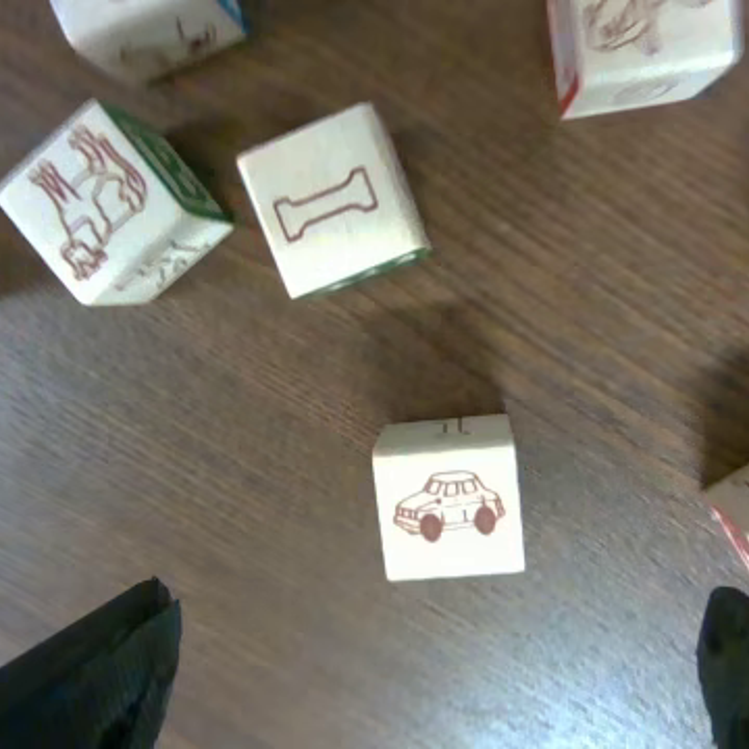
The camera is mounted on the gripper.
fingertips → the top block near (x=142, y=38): 13.6 cm
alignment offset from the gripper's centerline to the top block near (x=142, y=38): left by 6.5 cm; up by 7.7 cm
